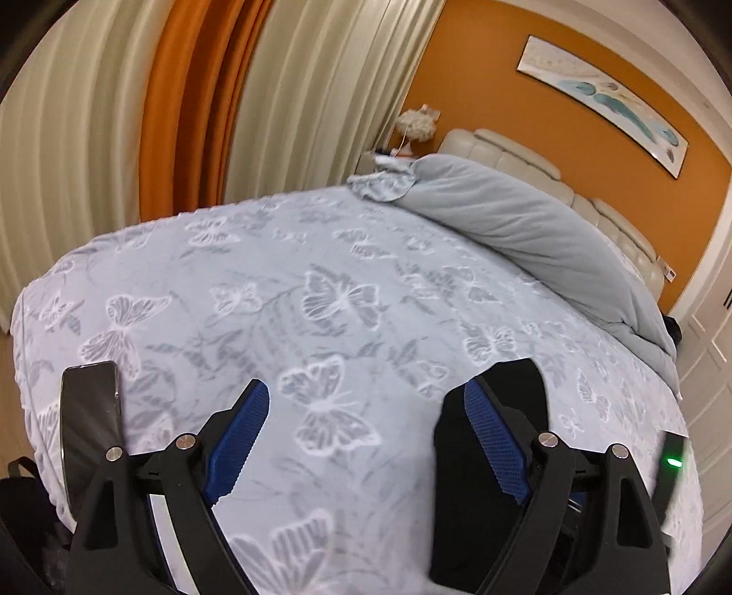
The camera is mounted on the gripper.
Please report the distance between the lens and the butterfly bedspread at [320, 298]. I need it in inches. Reply in plain English. Seen from the camera, the butterfly bedspread at [320, 298] lies at a depth of 15.8 in.
Estimate the camera's range to the grey duvet at [526, 229]. I need it in inches. Reply in plain English. In this image, the depth of the grey duvet at [526, 229] is roughly 29.8 in.
Find which of the point at [248, 335] and the point at [164, 153] lies farther from the camera. Reply in plain English. Of the point at [248, 335] and the point at [164, 153], the one sitting further away is the point at [164, 153].
From the camera's point of view, is the point at [471, 175] or the point at [433, 511] farther away? Reply in plain English. From the camera's viewpoint, the farther of the point at [433, 511] and the point at [471, 175] is the point at [471, 175].
Give me the difference in range between the point at [211, 104] and the pants at [458, 513], the first being farther. I need it in inches. Reply in plain English. Subtracting the depth of the pants at [458, 513] from that of the point at [211, 104] gives 22.2 in.
Less than 4.5 in from the camera: is that where the point at [219, 467] is? Reply YES or NO. YES.
Please report the distance between the lens and the point at [470, 505]. I need it in inches. Reply in plain English. The distance between the camera and the point at [470, 505] comes out to 8.0 in.
